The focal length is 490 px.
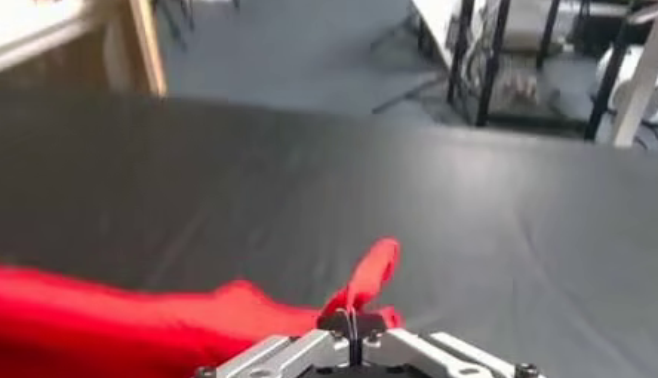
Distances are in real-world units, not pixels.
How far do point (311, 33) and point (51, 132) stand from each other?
326.5cm

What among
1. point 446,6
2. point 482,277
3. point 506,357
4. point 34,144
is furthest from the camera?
point 446,6

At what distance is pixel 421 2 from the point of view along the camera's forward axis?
2.94m

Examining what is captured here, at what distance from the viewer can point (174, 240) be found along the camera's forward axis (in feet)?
1.23

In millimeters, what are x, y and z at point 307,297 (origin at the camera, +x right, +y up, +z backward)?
(-15, -74, -330)

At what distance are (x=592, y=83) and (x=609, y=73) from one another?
94.1 centimetres

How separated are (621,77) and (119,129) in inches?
102.28

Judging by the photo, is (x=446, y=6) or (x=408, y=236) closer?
(x=408, y=236)

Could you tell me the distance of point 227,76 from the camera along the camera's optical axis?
287.9 centimetres

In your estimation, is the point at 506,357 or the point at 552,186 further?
the point at 552,186

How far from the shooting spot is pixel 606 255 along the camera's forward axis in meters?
0.37

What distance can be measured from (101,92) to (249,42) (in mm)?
2952

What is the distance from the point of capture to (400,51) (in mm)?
3317

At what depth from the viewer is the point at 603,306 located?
329 millimetres

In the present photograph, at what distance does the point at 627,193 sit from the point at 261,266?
13.30 inches

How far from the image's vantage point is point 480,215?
410mm

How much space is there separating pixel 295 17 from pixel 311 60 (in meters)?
1.00

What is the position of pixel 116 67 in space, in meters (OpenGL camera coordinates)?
(-0.534, 0.304, -1.224)

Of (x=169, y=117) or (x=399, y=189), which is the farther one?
(x=169, y=117)

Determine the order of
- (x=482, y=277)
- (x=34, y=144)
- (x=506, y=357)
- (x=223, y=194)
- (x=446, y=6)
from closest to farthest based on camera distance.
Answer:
1. (x=506, y=357)
2. (x=482, y=277)
3. (x=223, y=194)
4. (x=34, y=144)
5. (x=446, y=6)

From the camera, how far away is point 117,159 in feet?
1.55

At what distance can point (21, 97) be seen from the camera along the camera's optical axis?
588 millimetres

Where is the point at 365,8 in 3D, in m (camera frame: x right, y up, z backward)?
(0.311, 1.547, -4.226)
